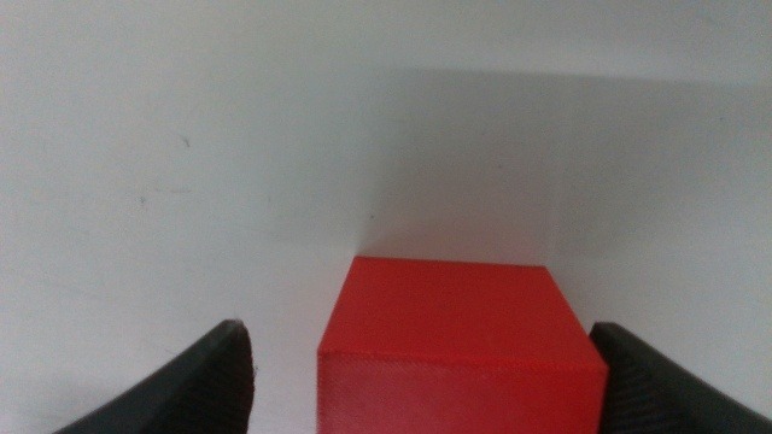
Input: Side offset from my fingertips to the red cube located at [458, 344]?
Output: 7mm to the right
Input: Where along the depth axis is the red cube located at [458, 344], counting from the camera?
Output: About 102mm
